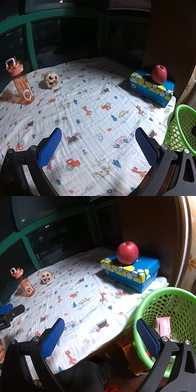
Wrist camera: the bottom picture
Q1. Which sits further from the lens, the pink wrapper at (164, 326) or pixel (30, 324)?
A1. Pixel (30, 324).

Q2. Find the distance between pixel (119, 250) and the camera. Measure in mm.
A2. 295 millimeters.

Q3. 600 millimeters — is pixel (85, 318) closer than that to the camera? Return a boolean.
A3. True

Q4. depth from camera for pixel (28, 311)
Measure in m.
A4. 0.413 meters.

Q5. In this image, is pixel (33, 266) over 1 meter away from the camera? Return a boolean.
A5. False

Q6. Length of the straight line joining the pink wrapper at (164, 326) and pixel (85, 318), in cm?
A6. 29.6 centimeters.

